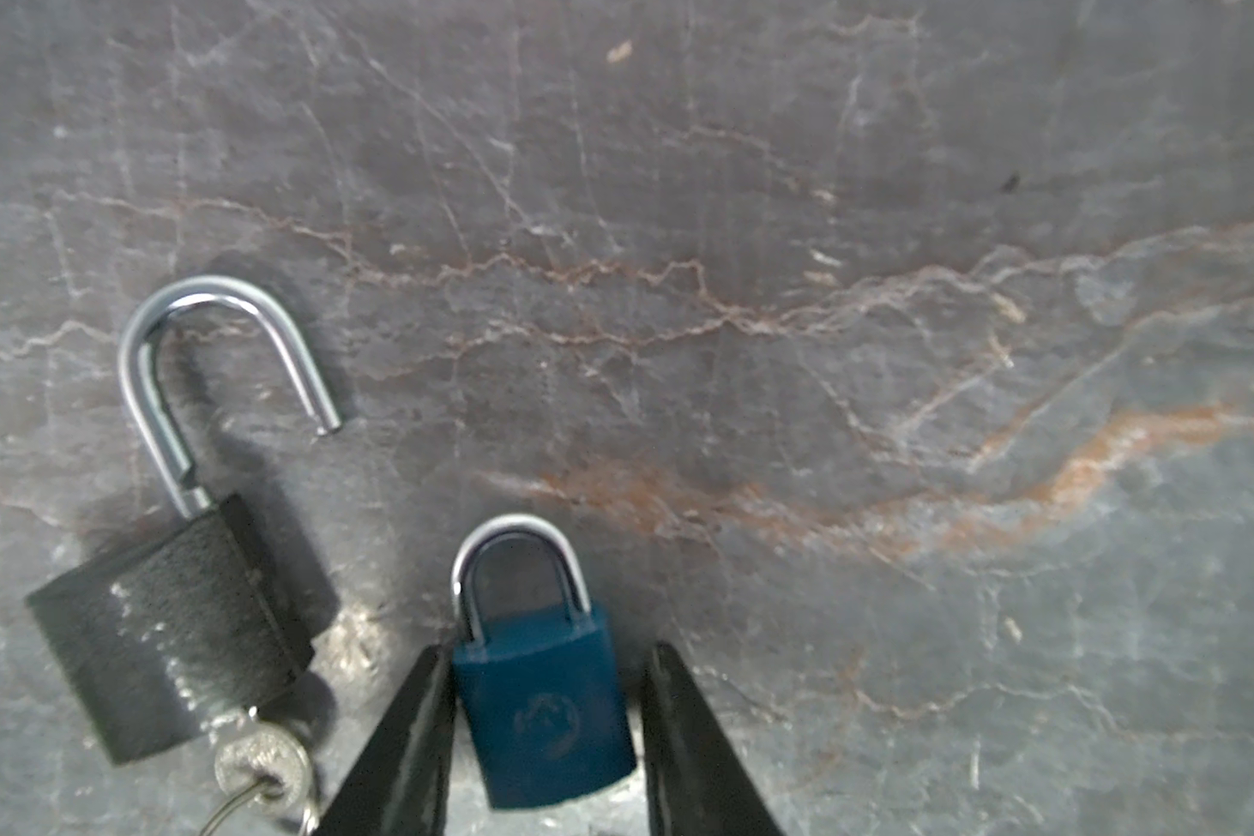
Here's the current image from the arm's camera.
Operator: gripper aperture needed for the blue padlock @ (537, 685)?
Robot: approximately 25 mm
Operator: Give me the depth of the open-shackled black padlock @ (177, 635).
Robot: approximately 84 mm
